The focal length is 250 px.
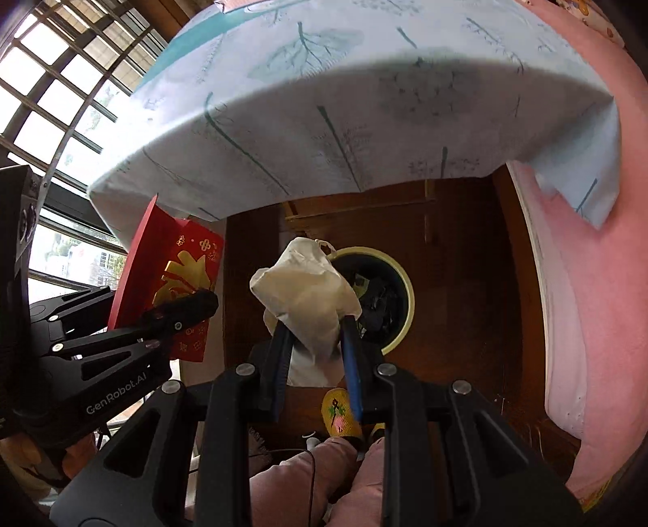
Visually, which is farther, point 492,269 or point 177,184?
point 492,269

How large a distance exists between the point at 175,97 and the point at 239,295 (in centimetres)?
73.7

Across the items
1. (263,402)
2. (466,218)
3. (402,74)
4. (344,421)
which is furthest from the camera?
(466,218)

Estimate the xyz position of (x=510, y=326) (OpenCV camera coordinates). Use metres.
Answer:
(0.587, 0.221, 0.566)

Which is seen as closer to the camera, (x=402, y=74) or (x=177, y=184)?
(x=402, y=74)

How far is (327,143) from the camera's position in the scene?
192mm

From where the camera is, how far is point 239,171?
8.87 inches

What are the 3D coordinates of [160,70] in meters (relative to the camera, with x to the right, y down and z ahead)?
(-0.269, -0.316, 0.276)

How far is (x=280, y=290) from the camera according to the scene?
11.1 cm

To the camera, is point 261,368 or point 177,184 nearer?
point 261,368

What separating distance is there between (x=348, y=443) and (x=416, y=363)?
299mm

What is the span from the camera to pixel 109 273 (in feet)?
1.555

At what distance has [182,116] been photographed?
0.597 ft

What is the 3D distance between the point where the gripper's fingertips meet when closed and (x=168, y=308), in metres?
0.093

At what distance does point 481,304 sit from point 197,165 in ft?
2.512

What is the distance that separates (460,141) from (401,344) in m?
0.619

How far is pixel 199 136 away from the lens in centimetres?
17.5

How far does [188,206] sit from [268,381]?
0.273m

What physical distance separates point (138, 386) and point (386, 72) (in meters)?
0.224

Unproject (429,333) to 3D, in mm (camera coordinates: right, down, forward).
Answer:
(328, 233, 646)

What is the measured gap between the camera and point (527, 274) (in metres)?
0.414

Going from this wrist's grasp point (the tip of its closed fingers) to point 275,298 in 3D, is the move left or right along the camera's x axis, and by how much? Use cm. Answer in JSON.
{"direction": "left", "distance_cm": 1.9}

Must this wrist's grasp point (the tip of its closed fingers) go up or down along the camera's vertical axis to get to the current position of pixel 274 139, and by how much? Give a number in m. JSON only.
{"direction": "up", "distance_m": 0.129}

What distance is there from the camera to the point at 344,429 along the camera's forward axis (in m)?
0.571

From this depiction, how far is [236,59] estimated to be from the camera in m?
0.185

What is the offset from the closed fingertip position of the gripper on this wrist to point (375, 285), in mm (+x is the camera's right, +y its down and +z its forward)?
(153, 46, 514)

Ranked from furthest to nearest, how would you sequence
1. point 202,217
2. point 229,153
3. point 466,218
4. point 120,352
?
1. point 466,218
2. point 202,217
3. point 229,153
4. point 120,352
